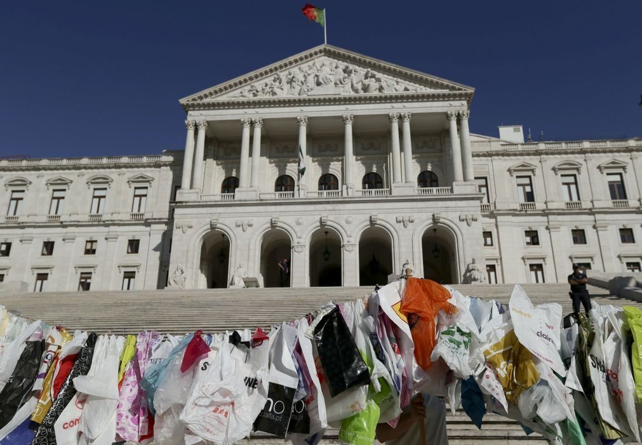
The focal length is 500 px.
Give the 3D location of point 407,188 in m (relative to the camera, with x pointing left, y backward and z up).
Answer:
(-5.56, -32.28, 2.21)

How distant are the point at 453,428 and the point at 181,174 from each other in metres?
34.9

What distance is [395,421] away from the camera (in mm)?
5301

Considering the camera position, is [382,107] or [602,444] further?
[382,107]

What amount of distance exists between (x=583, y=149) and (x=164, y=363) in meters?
39.0

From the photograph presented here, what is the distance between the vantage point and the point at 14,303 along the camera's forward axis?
73.3ft

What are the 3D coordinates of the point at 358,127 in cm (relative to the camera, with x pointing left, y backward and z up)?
(-272, -3638, 691)

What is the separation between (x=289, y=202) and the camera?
106ft

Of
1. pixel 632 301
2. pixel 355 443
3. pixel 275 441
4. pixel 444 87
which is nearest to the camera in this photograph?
pixel 355 443

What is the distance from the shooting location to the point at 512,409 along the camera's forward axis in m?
4.92

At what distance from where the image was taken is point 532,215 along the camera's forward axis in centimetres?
3584

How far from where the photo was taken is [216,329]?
15.2 metres

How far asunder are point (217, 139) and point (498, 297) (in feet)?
83.3

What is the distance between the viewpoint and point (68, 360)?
5562mm

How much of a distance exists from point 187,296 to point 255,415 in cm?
1876

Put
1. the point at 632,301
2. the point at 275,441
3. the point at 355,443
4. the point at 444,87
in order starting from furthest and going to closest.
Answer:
1. the point at 444,87
2. the point at 632,301
3. the point at 275,441
4. the point at 355,443

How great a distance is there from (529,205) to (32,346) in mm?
35702

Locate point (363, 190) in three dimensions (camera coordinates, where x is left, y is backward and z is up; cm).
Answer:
(-281, -3309, 214)

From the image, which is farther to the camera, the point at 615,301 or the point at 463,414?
the point at 615,301

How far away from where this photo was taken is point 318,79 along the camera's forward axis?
3584 cm

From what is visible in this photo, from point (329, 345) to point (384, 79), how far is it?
108 ft

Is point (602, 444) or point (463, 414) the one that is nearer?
point (602, 444)

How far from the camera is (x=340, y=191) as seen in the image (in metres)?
33.2
